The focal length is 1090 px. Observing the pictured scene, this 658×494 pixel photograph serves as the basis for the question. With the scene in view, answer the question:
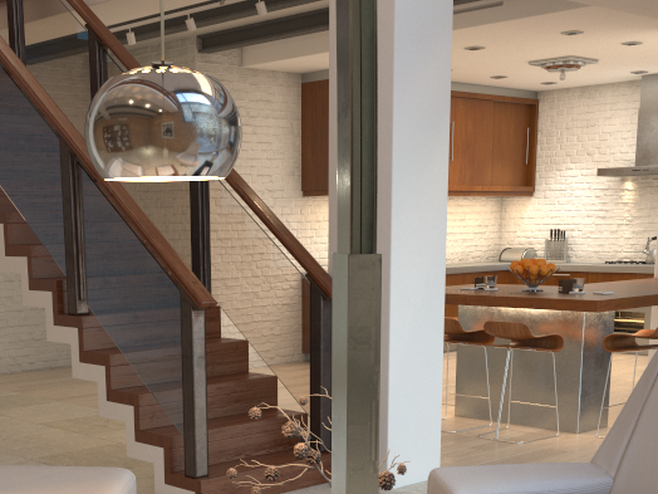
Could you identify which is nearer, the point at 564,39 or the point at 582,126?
the point at 564,39

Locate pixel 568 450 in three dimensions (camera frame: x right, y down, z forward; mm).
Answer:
(1488, 1256, 6837)

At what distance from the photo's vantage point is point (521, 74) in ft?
38.8

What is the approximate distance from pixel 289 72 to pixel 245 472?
6295mm

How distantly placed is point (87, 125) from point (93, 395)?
721 cm

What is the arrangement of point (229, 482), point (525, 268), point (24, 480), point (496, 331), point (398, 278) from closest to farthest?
point (24, 480)
point (229, 482)
point (398, 278)
point (496, 331)
point (525, 268)

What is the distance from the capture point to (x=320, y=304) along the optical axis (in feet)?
19.6

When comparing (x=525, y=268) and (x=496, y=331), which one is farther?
(x=525, y=268)

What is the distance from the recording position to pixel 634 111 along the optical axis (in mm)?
12537

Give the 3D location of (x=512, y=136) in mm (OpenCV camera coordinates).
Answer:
(2055, -1186, 13155)

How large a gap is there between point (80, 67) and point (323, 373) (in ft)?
9.52

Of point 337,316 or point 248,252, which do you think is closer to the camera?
point 337,316

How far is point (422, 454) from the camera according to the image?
598cm

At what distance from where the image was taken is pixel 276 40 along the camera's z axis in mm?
10398

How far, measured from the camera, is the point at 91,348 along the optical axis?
601 centimetres

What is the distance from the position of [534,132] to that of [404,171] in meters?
7.82

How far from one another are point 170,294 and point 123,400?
678 mm

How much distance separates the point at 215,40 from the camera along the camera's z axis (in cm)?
1025

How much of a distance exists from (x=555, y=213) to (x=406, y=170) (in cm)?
769

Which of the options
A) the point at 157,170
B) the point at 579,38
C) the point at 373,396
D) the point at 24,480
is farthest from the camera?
the point at 579,38

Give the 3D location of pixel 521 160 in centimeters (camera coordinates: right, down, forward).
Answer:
(219, -94, 1330)

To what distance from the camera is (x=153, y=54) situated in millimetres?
10749

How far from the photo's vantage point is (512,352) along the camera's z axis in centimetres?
775
